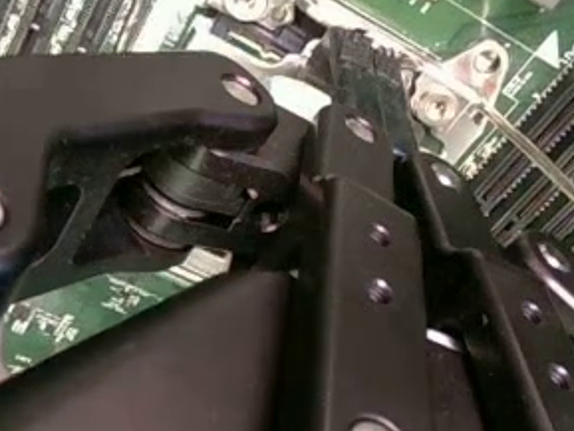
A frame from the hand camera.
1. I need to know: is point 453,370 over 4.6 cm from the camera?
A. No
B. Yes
B
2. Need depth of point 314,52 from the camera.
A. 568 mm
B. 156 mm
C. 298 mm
B
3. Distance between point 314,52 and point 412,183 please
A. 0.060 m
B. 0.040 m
B
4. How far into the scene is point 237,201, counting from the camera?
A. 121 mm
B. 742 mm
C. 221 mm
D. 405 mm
A
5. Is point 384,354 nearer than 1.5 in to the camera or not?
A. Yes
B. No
B
